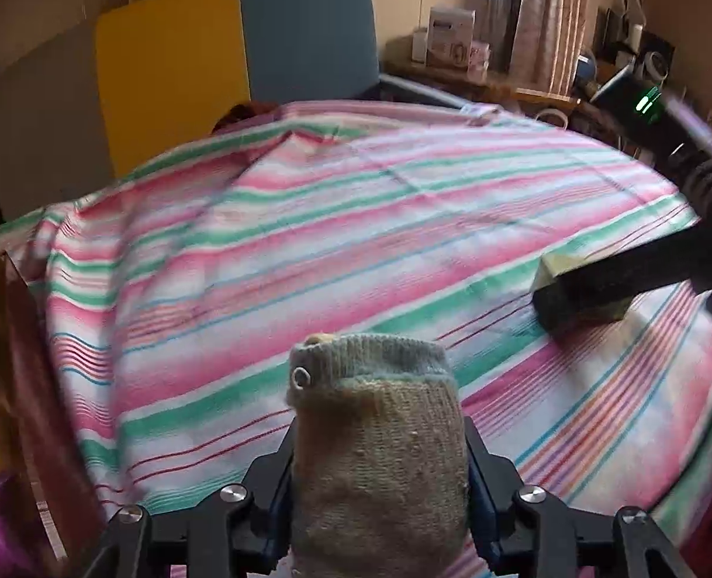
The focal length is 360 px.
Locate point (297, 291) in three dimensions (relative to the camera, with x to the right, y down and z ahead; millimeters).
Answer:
(-36, 1, 221)

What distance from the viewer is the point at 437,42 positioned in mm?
1009

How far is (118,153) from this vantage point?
710mm

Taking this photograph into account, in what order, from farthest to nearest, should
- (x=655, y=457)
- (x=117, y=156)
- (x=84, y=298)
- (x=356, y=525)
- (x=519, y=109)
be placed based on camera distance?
(x=519, y=109), (x=117, y=156), (x=84, y=298), (x=655, y=457), (x=356, y=525)

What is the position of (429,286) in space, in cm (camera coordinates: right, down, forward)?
(4.7, -0.2, 22.8)

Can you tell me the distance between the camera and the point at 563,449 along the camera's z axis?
137 mm

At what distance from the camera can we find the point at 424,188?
1.109ft

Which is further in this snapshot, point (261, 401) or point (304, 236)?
point (304, 236)

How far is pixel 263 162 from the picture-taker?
0.340m

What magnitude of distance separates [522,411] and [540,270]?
0.102 metres

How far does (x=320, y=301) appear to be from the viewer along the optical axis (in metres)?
0.214

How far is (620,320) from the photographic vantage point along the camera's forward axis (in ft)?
0.670

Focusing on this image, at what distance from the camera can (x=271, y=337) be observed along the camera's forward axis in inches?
7.52

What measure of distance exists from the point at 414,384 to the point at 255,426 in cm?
8.7

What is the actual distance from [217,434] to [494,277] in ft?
0.650

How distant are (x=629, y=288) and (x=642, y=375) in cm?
9.7

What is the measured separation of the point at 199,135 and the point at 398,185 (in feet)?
2.276

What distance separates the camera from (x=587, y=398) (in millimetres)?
158

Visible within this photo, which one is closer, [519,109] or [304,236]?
[304,236]

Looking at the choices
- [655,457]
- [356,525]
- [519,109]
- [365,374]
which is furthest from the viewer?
[519,109]

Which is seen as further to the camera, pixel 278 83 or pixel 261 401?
pixel 278 83

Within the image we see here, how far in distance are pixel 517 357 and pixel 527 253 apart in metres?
0.114

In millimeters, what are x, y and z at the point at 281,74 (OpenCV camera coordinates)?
(-200, -562, 806)
